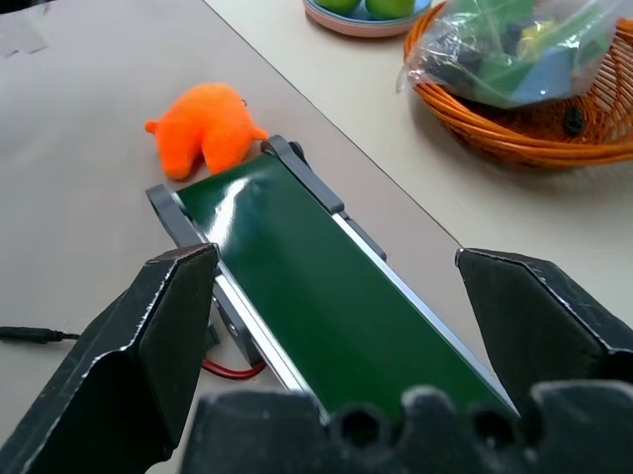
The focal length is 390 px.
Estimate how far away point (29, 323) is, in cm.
26.9
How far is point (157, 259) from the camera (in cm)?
8.0
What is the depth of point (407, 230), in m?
0.335
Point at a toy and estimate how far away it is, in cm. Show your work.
Pixel: (208, 120)
Edges: (162, 163), (245, 104)
Apparent span = √((245 - 162)² + (163 - 104)²) = 102 px
True span ≈ 9.2 cm
Distance from the camera = focal length × true span / apparent span = 390 × 9.2 / 102 = 35.2 cm
